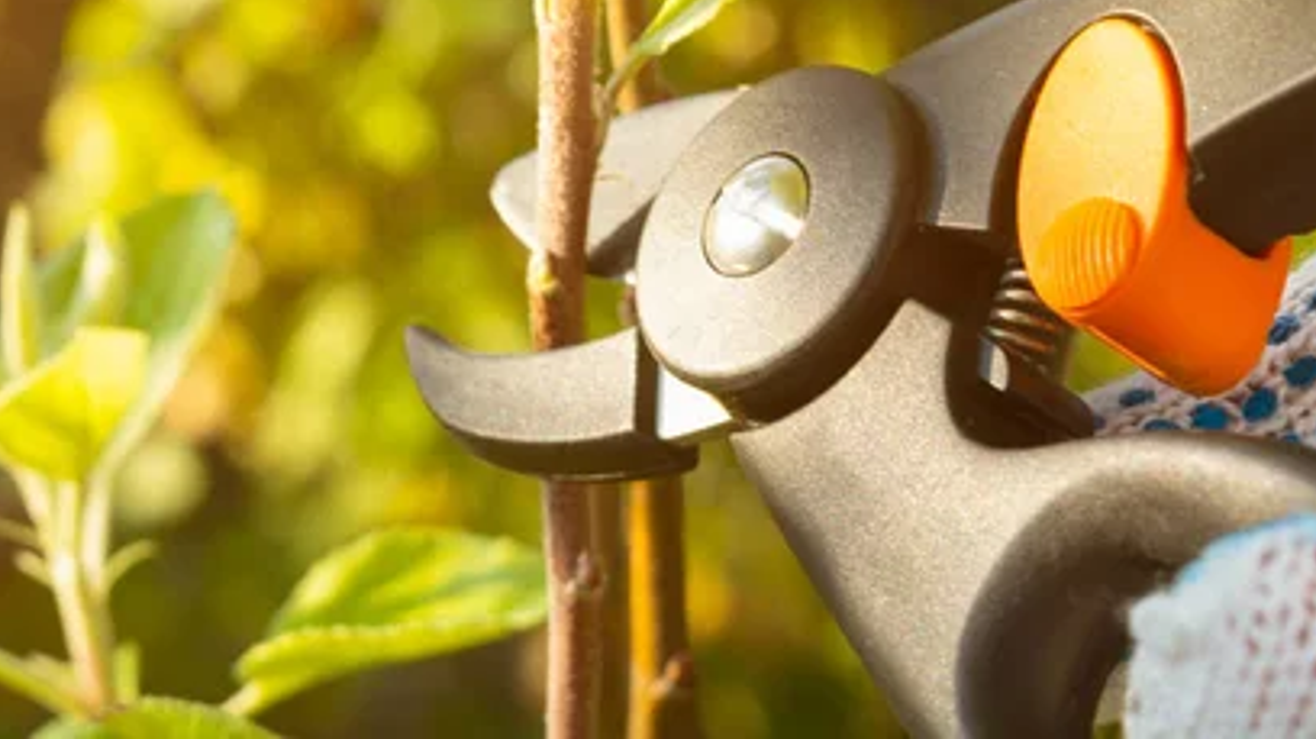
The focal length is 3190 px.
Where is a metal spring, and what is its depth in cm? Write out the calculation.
Location: (1027, 324)
Edges: (1001, 275), (1056, 379)
Apparent size = √((1056 − 1001)² + (379 − 275)²) = 118 px
Physical size ≈ 1.2 cm
Distance = focal length × physical size / apparent size = 3190 × 1.2 / 118 = 32.4 cm
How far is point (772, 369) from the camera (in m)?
0.307
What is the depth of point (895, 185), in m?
0.312
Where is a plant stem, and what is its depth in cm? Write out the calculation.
Location: (85, 592)
Edges: (72, 485), (95, 714)
Apparent size = √((95 − 72)² + (714 − 485)²) = 230 px
Physical size ≈ 2.9 cm
Distance = focal length × physical size / apparent size = 3190 × 2.9 / 230 = 40.2 cm
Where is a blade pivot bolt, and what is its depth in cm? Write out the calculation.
Location: (756, 214)
Edges: (717, 269), (795, 159)
Apparent size = √((795 − 717)² + (269 − 159)²) = 135 px
Physical size ≈ 1.3 cm
Distance = focal length × physical size / apparent size = 3190 × 1.3 / 135 = 30.7 cm
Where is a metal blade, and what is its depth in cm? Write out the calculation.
Location: (553, 408)
Edges: (408, 366), (695, 453)
Apparent size = √((695 − 408)² + (453 − 366)²) = 300 px
Physical size ≈ 3.1 cm
Distance = focal length × physical size / apparent size = 3190 × 3.1 / 300 = 33.0 cm
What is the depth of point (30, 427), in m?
0.377
